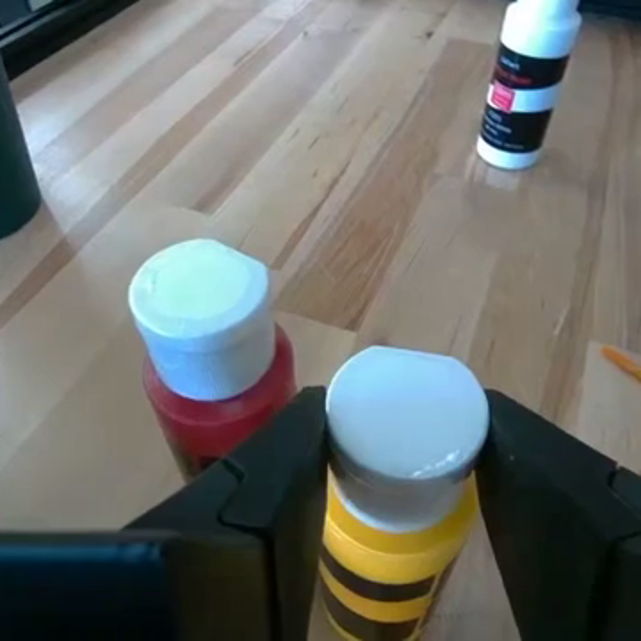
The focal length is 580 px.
If the small yellow white-capped paint bottle at (406,401) shifted slightly left in the frame, would the horizontal distance between the small yellow white-capped paint bottle at (406,401) and the small red bottle at (221,385) shrink?
yes
If the image's left-right axis were kept as is, which side of the small red bottle at (221,385) would the small yellow white-capped paint bottle at (406,401) be on: left or right?
right
If you read the image row by row starting at the top edge, which of the small yellow white-capped paint bottle at (406,401) or the white cap at (200,283) comes up first?
the white cap
